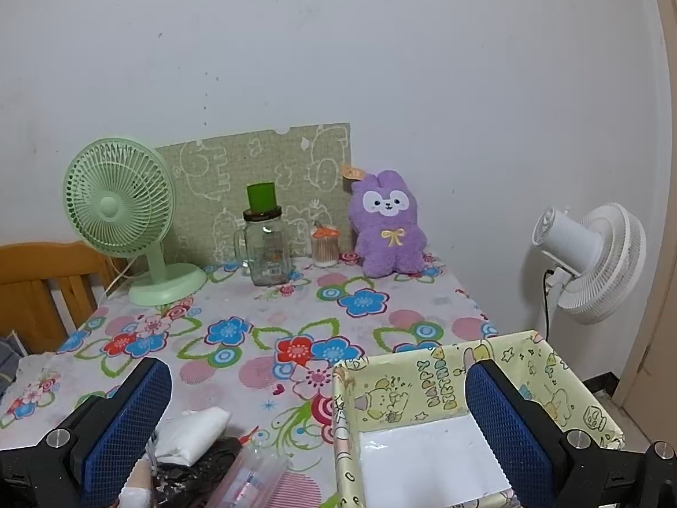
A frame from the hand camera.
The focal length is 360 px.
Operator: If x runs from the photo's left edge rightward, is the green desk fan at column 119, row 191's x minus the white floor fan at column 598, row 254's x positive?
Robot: no
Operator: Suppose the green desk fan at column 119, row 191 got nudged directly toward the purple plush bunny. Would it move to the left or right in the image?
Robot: right
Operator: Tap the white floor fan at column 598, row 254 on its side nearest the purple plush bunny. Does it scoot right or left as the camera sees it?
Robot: right
